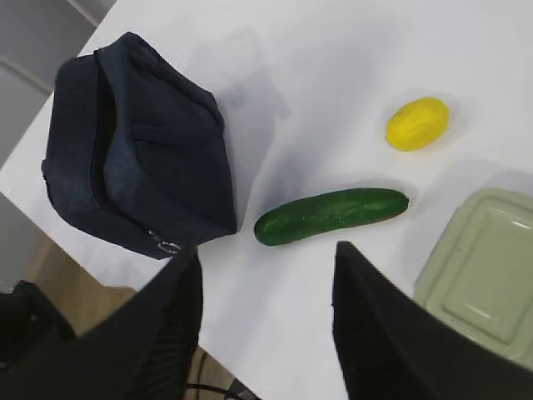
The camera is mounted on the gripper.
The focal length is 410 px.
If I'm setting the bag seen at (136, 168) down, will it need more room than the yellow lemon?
yes
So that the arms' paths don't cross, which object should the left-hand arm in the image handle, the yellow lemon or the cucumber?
the cucumber
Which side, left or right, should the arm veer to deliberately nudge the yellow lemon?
right
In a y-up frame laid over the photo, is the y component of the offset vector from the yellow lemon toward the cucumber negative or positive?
negative
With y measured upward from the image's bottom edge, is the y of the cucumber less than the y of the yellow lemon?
yes
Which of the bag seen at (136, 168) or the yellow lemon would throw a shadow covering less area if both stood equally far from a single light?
the yellow lemon
